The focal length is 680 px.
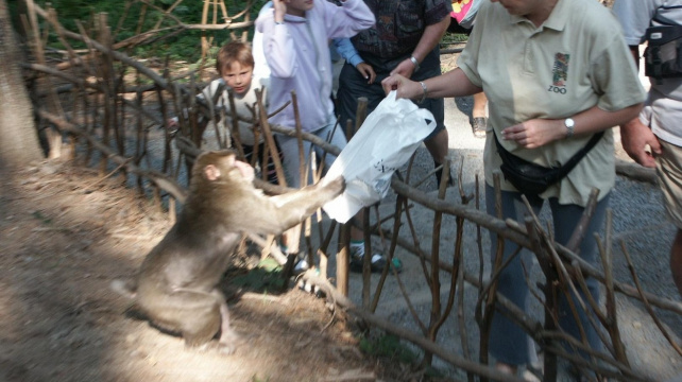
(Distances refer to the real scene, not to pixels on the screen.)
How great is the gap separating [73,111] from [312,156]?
194 centimetres

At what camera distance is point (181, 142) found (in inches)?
141

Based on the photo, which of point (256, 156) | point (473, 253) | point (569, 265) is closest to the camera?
point (569, 265)

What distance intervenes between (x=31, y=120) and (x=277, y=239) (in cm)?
177

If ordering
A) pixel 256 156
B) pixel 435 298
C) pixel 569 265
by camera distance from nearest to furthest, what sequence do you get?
pixel 569 265
pixel 435 298
pixel 256 156

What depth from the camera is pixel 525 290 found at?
8.77 ft

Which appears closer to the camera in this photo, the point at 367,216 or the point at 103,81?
the point at 367,216

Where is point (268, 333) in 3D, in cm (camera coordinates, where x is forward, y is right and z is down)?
(297, -32, 62)

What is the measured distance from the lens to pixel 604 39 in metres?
2.20

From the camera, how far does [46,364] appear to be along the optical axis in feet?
8.69

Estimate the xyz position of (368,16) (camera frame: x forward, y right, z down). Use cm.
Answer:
(377, 15, -97)

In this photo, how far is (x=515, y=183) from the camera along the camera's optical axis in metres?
2.51

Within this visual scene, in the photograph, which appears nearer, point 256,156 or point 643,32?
point 643,32

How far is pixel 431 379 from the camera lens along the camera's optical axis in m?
2.71

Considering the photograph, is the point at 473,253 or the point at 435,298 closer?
the point at 435,298

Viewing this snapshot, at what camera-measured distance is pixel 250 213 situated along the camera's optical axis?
2754mm

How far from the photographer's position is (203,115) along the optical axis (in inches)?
139

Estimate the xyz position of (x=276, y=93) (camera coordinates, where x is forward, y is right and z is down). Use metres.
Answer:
(3.58, -0.34, -0.51)

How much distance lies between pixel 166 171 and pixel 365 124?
178 cm

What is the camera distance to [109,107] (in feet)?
13.2

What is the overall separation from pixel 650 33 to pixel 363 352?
1.73 metres

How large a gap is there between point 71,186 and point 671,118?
128 inches

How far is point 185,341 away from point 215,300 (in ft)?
0.71
